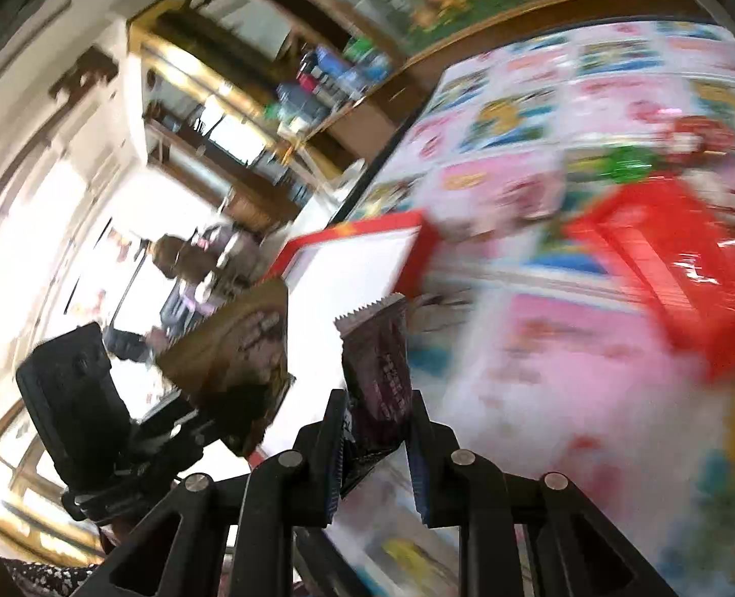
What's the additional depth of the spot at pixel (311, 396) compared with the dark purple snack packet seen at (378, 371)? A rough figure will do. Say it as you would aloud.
Seventeen centimetres.

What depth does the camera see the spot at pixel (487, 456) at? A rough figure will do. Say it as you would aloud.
Fourteen centimetres.

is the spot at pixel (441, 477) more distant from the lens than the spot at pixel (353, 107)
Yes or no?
No.

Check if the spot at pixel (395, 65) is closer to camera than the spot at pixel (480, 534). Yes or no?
No.

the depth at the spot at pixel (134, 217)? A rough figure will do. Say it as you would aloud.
Three hundred eighty-eight centimetres.

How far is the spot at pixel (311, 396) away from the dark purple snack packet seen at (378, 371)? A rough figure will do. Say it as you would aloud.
Nineteen centimetres.

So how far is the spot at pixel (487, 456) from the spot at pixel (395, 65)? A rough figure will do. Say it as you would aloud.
One hundred fifty-eight centimetres.

